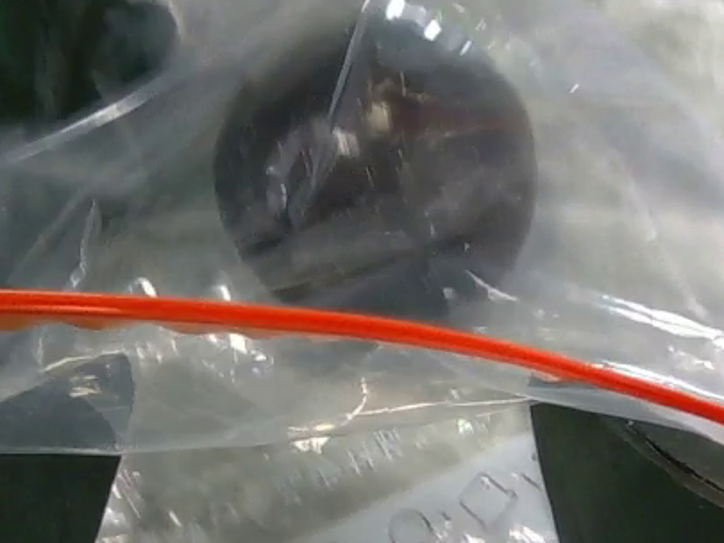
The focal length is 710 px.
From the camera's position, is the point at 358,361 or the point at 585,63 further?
the point at 585,63

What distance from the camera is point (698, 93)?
19.2cm

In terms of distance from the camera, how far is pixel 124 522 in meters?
0.158

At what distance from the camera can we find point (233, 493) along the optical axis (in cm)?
16.0

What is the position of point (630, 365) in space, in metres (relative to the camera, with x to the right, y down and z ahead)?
(0.064, 0.022, 0.168)

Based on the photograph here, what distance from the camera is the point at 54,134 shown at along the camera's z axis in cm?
14.3

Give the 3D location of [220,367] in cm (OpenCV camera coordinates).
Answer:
(-3.4, 2.3, 16.9)

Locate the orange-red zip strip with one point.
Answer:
(303, 324)

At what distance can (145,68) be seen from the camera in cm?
19.5

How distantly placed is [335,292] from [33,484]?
8.9 cm

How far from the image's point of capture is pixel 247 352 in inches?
6.74

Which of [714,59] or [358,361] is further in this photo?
[714,59]

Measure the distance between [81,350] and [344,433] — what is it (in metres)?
0.068

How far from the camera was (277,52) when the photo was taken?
0.199 meters

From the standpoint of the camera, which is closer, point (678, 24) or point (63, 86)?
point (63, 86)

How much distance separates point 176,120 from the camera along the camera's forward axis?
0.192 m

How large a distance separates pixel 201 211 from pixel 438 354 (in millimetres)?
72

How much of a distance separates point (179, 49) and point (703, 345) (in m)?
0.160
